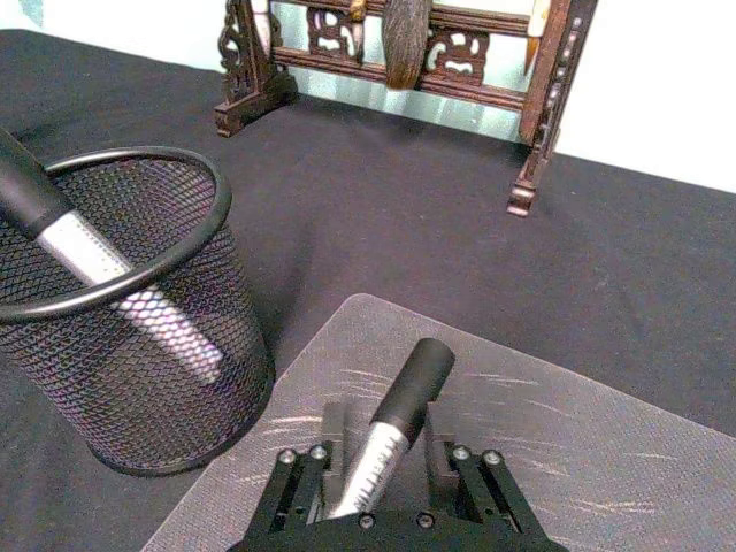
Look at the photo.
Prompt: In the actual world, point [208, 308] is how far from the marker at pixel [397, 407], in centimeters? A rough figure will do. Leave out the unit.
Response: 8

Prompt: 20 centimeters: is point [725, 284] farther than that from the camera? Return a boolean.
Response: true

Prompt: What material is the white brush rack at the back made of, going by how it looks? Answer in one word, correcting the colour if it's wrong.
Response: Brown

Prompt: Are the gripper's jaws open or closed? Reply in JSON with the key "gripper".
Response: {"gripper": "open"}

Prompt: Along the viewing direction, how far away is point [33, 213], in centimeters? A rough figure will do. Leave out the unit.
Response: 14

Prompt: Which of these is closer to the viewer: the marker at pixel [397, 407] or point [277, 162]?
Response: marker at pixel [397, 407]

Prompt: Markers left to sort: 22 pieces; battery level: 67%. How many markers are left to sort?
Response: 22 pieces

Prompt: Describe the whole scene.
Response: A robot gripper is positioned over a marker with a black cap and a silver barrel, which lies on a scuffed grey mat. To the left, a black mesh cup holds a similar marker, and a carved dark wooden rack with hanging brushes stands at the back. Everything sits on a surface covered in dark cloth, with a pale background behind it.

